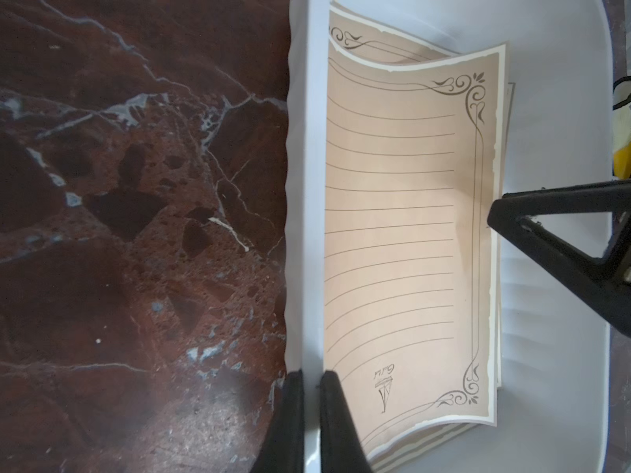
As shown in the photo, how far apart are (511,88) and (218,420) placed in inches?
12.10

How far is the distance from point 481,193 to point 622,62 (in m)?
0.411

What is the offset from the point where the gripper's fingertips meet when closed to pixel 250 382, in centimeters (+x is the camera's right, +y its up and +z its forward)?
(-3.7, -3.0, 5.8)

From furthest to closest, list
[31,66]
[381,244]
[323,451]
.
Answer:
[381,244]
[31,66]
[323,451]

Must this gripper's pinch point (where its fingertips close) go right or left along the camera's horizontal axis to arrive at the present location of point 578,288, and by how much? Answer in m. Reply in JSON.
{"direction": "right", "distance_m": 0.130}

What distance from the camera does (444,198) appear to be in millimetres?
197

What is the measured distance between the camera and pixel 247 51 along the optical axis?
151mm

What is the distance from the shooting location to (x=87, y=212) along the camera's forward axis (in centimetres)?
12.0

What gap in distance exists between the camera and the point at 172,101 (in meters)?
0.134

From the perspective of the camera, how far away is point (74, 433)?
11.9 centimetres

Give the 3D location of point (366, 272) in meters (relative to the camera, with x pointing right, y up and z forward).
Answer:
(0.033, -0.022, 0.173)

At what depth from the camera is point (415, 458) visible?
7.63 inches

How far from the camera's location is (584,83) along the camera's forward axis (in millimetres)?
187

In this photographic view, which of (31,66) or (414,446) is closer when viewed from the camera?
(31,66)

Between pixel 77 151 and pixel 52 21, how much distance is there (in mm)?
52

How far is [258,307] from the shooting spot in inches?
6.12

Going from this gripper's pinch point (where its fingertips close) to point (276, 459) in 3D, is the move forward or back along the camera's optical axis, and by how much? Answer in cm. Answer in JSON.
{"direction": "back", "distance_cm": 3.5}

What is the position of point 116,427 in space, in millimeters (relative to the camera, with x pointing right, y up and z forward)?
(-95, -86, 126)

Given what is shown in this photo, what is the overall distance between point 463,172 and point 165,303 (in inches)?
8.45

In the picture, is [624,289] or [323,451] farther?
[624,289]

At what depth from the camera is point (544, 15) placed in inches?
7.28

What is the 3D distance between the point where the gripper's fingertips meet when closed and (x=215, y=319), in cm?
7.4

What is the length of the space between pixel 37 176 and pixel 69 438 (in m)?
0.110

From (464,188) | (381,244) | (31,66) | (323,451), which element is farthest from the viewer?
(464,188)

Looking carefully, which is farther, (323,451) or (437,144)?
(437,144)

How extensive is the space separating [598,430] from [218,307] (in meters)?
0.270

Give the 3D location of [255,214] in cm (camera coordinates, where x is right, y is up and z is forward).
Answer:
(-3.5, 1.2, 15.4)
